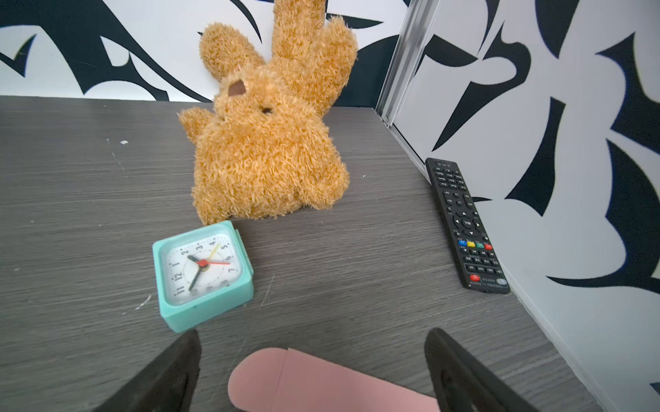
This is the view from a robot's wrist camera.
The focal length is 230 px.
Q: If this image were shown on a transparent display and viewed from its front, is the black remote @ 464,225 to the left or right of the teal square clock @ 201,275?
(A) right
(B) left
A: A
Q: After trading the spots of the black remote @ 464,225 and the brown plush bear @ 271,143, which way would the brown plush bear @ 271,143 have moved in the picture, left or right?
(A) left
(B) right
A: B
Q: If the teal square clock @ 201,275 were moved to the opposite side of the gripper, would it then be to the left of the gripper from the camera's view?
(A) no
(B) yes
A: A
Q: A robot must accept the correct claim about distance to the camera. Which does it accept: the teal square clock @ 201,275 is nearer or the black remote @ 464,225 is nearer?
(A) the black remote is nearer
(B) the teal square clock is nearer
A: B
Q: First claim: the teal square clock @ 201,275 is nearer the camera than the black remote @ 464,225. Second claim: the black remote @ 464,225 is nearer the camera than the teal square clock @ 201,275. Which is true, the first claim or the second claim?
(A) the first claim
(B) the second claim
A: A
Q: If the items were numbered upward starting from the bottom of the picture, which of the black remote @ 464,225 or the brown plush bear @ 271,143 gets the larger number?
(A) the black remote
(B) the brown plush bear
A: B
